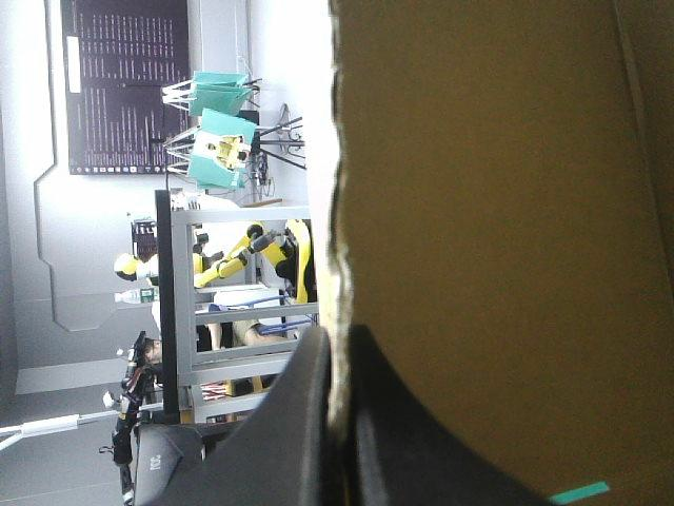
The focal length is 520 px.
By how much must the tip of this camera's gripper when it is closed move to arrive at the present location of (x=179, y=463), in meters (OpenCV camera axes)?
(-0.489, 0.723, 1.557)

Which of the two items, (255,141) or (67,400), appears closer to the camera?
(255,141)

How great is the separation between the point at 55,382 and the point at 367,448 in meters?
5.692

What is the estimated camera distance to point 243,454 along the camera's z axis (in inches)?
2.72

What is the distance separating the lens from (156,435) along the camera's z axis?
1.800 m

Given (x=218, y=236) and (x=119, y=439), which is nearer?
(x=119, y=439)

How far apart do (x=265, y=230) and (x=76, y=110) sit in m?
2.551

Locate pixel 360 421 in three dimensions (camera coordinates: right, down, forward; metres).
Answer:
(0.004, 0.029, 0.079)

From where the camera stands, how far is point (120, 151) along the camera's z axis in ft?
16.229

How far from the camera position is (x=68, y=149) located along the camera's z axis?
4.895 meters

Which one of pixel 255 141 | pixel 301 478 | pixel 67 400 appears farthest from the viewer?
pixel 67 400

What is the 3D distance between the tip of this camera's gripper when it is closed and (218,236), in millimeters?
3714

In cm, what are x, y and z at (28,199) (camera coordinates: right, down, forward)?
(-281.2, -25.4, 487.6)

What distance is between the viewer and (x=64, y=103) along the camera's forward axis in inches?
192.21

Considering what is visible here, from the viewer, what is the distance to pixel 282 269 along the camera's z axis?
143.01 inches

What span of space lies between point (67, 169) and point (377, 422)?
544.4 centimetres

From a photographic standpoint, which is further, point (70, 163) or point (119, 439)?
point (70, 163)

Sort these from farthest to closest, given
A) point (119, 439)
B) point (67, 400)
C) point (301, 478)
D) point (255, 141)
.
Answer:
point (67, 400) → point (255, 141) → point (119, 439) → point (301, 478)

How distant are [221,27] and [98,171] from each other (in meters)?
1.784

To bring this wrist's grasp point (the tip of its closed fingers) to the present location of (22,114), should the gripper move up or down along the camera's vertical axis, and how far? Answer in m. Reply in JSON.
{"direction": "up", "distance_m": 1.068}

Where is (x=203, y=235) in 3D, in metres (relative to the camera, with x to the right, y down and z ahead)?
(-0.928, 0.061, 3.755)

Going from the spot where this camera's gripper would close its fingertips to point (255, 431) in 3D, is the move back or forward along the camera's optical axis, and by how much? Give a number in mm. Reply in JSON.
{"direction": "back", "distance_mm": 45}

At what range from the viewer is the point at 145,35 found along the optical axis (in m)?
4.941

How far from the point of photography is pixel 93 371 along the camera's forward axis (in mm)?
4957

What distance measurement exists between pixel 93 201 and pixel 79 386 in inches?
68.63

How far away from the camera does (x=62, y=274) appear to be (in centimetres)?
490.8

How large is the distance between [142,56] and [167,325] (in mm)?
3763
